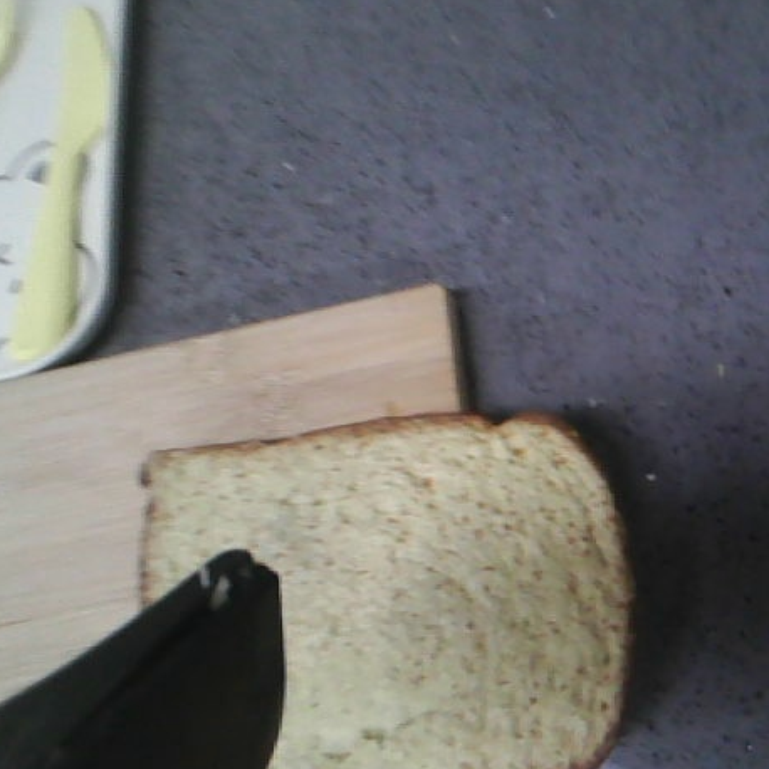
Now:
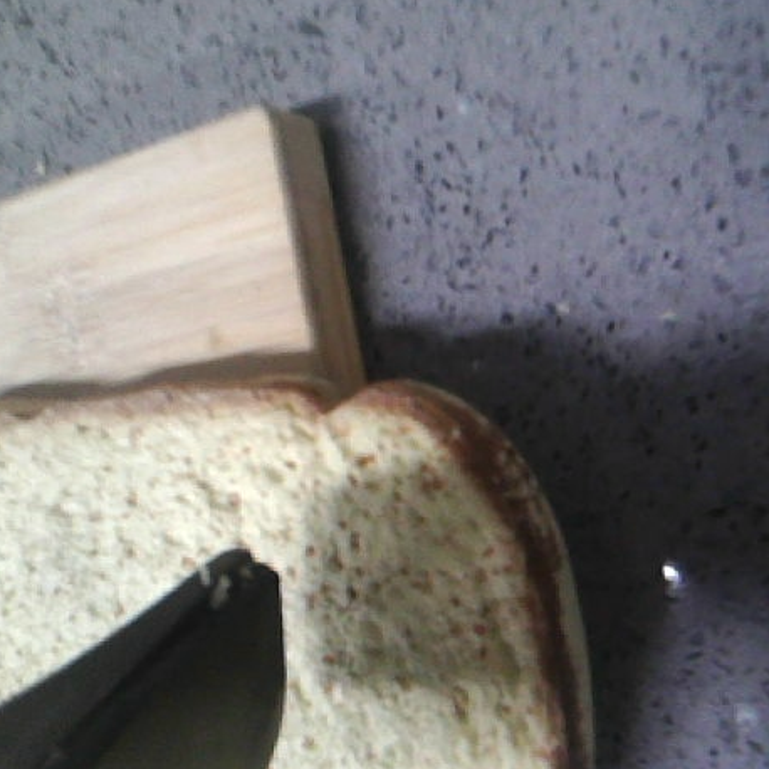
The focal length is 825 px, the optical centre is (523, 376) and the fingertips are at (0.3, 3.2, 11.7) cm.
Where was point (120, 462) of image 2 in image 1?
[347, 464]
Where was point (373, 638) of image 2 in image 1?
[518, 551]
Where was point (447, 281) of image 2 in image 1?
[528, 386]
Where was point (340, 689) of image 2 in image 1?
[495, 586]
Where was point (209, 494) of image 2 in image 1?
[411, 478]
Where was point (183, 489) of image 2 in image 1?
[394, 476]
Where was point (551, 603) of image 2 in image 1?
[625, 522]
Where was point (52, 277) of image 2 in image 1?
[265, 375]
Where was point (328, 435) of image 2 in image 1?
[498, 437]
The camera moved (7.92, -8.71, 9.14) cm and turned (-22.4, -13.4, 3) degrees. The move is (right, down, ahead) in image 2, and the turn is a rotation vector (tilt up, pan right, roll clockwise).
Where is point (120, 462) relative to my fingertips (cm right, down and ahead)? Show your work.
Match in image 1: (347, 464)
Lens distortion: small
With the camera's turn undone = (347, 464) rotated by (22.4, 13.4, -3) degrees = (539, 139)
Shift in x = 539 - 120 = 419 px
Pixels from centre = 539 - 523 = 16 px
Depth = (focal length × move right - pixels from centre × move ahead) / shift = (825 × 7.92 - 16 × 9.14) / 419 = (6534 - 146.24) / 419 = 6387.76 / 419 = 15.2 cm
Right of the camera = (x - centre x) × depth / focal length = (120 - 523) × 15.2 / 825 = -7.4 cm
Down from the camera = (y - centre y) × depth / focal length = (462 - 376) × 15.2 / 825 = 1.6 cm
Offset = (right, down, depth) - fingertips = (-7.4, 1.6, 15.2) - (0.3, 3.2, 11.7) = (-7.7, -1.6, 3.5) cm
Between the fingers? no
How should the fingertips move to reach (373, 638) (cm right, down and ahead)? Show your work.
Match in image 1: (518, 551)
Lens distortion: small
With the camera's turn undone = (518, 551) rotated by (22.4, 13.4, -3) degrees = (717, 218)
Shift in y = 218 - 638 = -420 px
Pixels from centre = 218 - 376 = -158 px
Depth = (focal length × move down - pixels from centre × move ahead) / shift = (825 × (-8.71) - (-158) × 9.14) / (-420) = (-7185.75 - (-1444.12)) / (-420) = -5741.63 / (-420) = 13.7 cm
Right of the camera = (x - centre x) × depth / focal length = (373 - 523) × 13.7 / 825 = -2.5 cm
Down from the camera = (y - centre y) × depth / focal length = (638 - 376) × 13.7 / 825 = 4.4 cm
Offset = (right, down, depth) - fingertips = (-2.5, 4.4, 13.7) - (0.3, 3.2, 11.7) = (-2.8, 1.2, 2.0) cm
Between the fingers? no
